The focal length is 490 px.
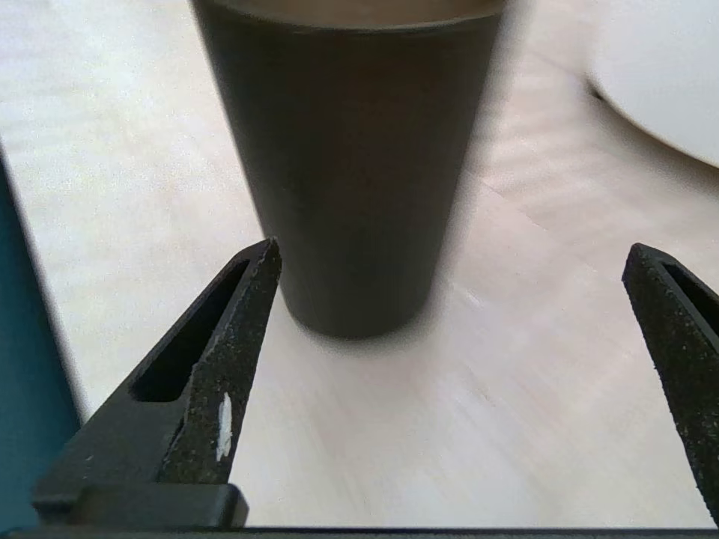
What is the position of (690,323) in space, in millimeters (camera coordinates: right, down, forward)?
(65, 11, 89)

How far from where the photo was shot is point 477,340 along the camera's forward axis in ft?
0.61

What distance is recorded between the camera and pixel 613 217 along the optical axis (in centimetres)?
23.5

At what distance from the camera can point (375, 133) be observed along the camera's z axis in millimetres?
119

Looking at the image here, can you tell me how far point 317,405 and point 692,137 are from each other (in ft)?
0.76

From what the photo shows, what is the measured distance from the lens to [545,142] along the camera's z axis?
0.939 feet

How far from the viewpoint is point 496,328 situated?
0.623 feet

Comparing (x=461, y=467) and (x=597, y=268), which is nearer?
(x=461, y=467)

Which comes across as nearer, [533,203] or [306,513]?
[306,513]

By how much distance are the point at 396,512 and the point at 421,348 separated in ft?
0.20

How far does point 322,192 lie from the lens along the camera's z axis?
136mm

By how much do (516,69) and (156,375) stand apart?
1.175 feet

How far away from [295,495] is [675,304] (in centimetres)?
12.0

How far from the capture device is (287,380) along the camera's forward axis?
0.18 m

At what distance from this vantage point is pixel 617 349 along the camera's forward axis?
7.14 inches

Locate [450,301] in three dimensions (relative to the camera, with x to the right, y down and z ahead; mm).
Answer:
(38, 13, 199)

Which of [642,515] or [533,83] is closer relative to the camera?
[642,515]
